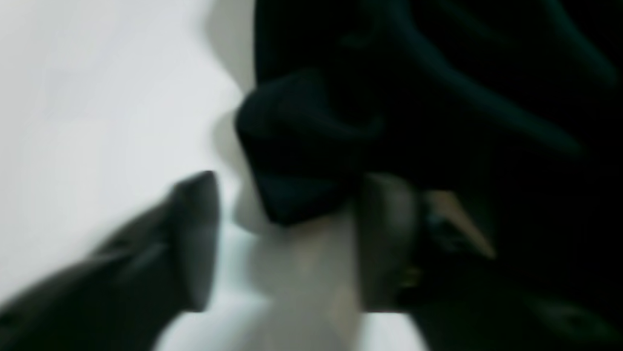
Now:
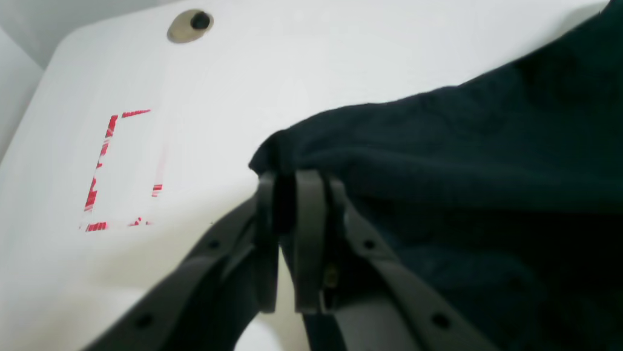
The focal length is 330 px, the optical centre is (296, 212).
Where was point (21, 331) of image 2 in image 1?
out of view
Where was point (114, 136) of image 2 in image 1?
out of view
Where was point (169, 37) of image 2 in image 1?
out of view
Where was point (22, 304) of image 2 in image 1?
out of view
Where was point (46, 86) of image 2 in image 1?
out of view
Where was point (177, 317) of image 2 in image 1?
on the gripper
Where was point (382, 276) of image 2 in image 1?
on the gripper
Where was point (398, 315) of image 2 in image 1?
on the gripper
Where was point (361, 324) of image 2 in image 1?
on the gripper
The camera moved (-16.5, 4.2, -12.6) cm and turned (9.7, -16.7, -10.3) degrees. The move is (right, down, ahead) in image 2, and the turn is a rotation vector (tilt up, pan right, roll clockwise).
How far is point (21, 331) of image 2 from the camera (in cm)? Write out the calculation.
Match in image 1: out of view, so can't triangulate
Depth ≈ 28.4 cm
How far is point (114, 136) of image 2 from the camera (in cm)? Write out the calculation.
Match in image 1: out of view, so can't triangulate
Depth ≈ 38.1 cm
